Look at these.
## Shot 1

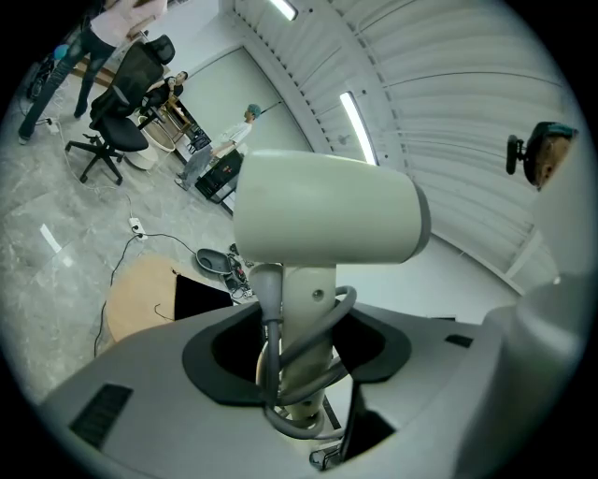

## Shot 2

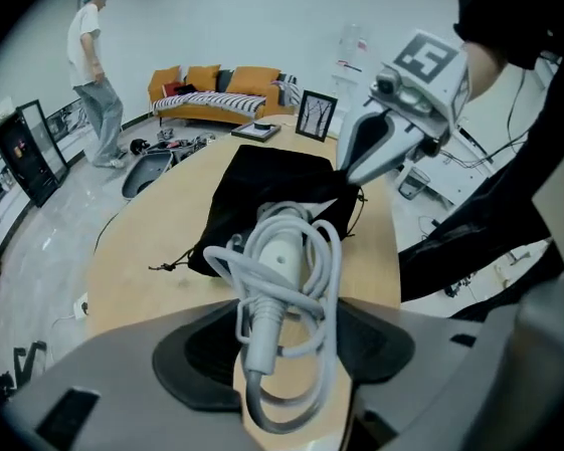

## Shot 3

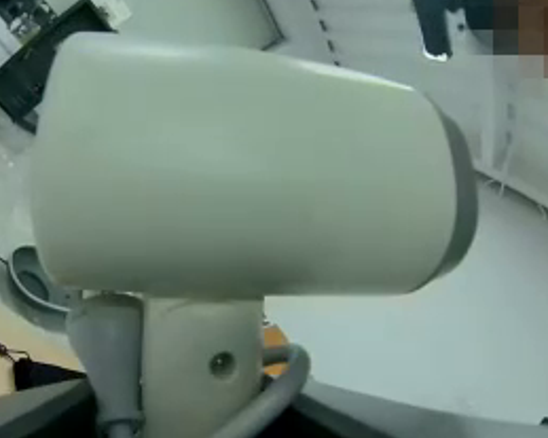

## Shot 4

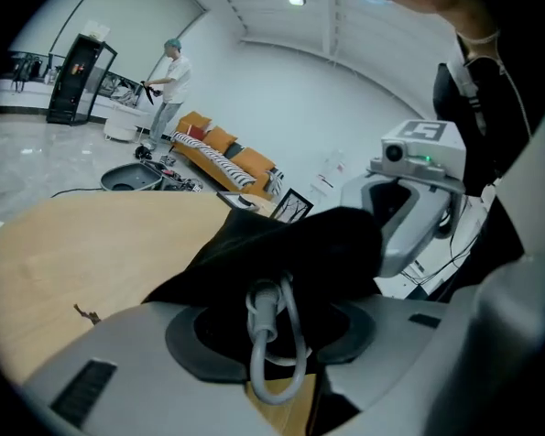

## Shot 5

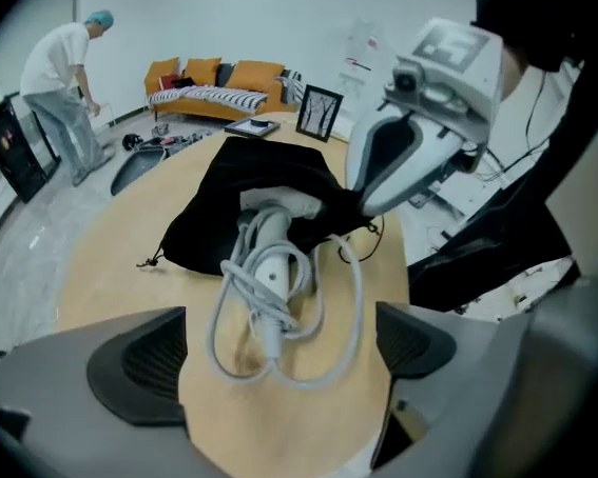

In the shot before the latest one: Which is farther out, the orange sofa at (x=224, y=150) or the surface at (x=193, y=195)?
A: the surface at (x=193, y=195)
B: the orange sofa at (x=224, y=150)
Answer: B
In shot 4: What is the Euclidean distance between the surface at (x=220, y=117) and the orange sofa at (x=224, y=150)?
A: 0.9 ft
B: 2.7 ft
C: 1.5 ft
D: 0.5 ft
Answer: B
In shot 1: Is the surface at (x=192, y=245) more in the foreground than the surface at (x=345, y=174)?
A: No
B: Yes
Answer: A
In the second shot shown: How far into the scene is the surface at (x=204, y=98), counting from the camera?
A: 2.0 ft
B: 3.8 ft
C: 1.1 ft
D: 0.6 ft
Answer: B
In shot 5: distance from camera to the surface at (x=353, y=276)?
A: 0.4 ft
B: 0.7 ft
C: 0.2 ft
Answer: B
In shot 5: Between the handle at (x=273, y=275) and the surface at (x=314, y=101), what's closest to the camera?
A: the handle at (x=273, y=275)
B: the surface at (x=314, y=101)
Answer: A
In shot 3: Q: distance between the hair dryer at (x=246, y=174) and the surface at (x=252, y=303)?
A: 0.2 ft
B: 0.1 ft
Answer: B
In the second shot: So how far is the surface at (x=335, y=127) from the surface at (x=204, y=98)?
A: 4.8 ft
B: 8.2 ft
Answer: A
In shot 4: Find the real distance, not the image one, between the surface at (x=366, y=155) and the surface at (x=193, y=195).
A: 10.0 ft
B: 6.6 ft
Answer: B
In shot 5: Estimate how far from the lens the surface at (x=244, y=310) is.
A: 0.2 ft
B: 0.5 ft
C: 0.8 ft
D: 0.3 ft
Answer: B
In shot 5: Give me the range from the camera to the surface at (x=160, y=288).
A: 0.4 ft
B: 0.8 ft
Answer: A
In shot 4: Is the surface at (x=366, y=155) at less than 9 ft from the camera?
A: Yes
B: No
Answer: A
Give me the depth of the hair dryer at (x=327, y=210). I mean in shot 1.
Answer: 0.2 ft.
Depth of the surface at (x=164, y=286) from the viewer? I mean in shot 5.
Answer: 0.4 ft.
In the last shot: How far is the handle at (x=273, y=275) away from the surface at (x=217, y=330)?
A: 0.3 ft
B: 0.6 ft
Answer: A
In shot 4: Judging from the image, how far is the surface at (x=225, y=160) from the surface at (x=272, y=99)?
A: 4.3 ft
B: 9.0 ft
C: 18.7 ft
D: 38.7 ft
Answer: A
